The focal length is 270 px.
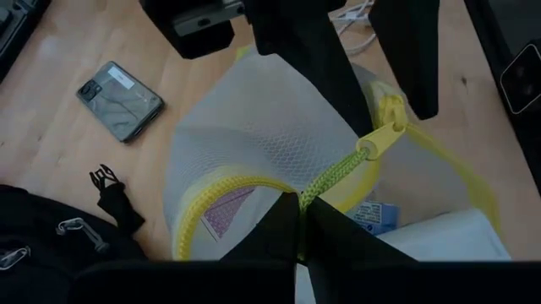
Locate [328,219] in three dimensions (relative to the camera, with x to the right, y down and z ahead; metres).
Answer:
(0.016, 0.019, 0.078)

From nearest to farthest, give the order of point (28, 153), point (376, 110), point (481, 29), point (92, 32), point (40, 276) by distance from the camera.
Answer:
point (376, 110), point (40, 276), point (481, 29), point (28, 153), point (92, 32)

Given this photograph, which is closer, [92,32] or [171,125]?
[171,125]

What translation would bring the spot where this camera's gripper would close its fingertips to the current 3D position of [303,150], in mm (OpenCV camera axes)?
(9, -21, 53)

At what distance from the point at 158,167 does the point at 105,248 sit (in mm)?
98

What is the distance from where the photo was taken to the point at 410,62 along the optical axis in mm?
122

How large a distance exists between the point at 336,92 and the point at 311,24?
31mm

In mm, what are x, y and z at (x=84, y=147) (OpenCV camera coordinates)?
(-249, -10, 358)

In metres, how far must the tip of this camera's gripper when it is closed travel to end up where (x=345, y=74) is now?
0.06

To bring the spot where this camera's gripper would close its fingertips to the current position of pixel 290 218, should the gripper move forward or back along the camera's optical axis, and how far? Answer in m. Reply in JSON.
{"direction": "back", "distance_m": 0.031}

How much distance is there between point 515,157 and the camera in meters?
0.22

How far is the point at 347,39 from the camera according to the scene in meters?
0.32

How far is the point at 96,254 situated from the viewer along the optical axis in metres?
0.25

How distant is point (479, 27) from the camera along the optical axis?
0.932 feet

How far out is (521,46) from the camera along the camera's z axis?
10.27 inches

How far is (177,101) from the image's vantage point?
1.149 feet

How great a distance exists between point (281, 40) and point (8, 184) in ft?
1.43

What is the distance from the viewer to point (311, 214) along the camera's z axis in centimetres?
8.5

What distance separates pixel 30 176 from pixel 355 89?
436mm

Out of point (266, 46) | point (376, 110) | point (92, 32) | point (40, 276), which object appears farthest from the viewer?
point (92, 32)

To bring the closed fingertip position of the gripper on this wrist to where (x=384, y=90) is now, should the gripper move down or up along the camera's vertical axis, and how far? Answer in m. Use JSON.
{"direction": "up", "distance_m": 0.048}

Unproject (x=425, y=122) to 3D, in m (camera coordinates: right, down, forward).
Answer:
(0.144, -0.031, 0.255)

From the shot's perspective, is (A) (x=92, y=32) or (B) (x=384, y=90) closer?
(B) (x=384, y=90)

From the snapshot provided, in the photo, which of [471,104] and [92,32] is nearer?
[471,104]

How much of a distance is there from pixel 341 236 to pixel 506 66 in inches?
10.43

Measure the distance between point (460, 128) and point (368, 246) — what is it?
237 mm

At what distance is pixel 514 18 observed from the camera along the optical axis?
27.7 centimetres
